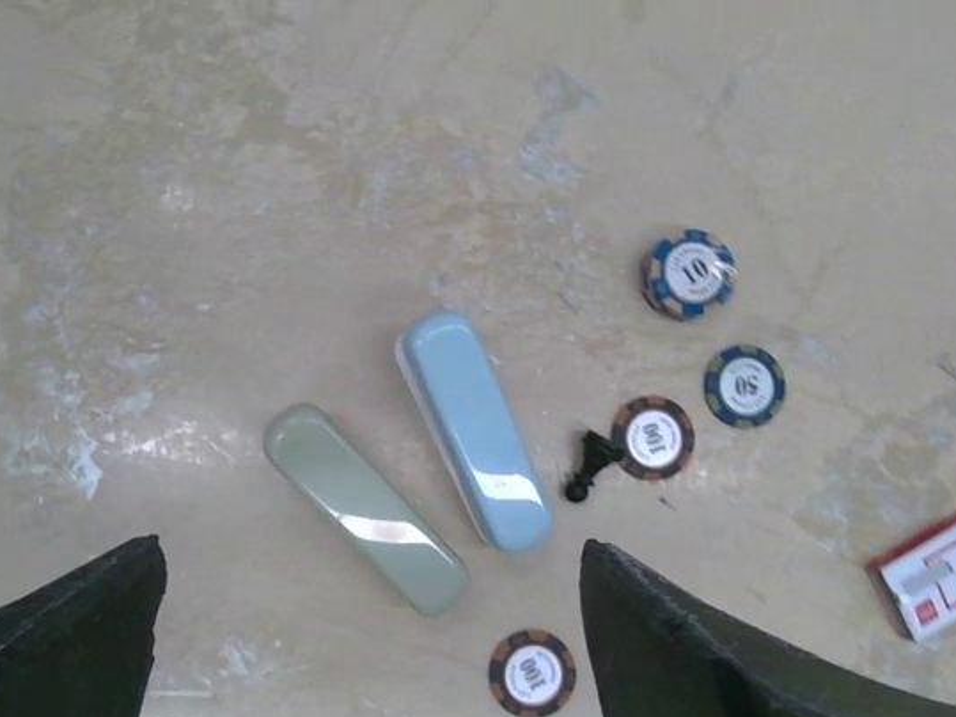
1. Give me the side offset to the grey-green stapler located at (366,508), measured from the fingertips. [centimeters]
left 1.0 cm
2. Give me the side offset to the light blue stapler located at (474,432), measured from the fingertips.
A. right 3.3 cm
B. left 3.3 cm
A. right 3.3 cm
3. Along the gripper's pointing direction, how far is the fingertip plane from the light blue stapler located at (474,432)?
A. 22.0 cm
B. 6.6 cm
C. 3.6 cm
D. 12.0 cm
D. 12.0 cm
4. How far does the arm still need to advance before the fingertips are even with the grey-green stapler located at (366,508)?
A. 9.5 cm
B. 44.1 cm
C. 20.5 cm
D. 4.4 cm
A. 9.5 cm
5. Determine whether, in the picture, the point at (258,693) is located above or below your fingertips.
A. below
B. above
A. below
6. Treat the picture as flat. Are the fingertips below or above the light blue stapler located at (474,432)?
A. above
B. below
B. below
